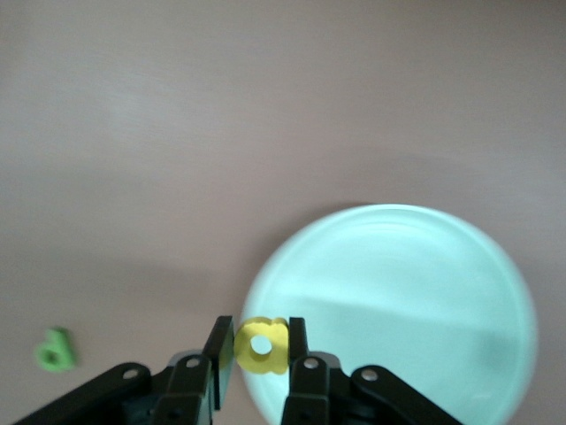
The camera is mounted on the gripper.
(1) distance the surface at [492, 80] and the green plate at [388, 302]
(Unit: cm)
Solution: approximately 17.7 cm
(2) Camera-wise, the surface at [300, 320] or the surface at [492, 80], which is closer?
Solution: the surface at [300, 320]
(3) Estimate the true distance between the surface at [266, 334] and the surface at [508, 48]. (Unit: cm)
Solution: approximately 25.5 cm
(4) Compare the surface at [266, 334] with the surface at [77, 19]: which one is closer to the camera?
Solution: the surface at [266, 334]
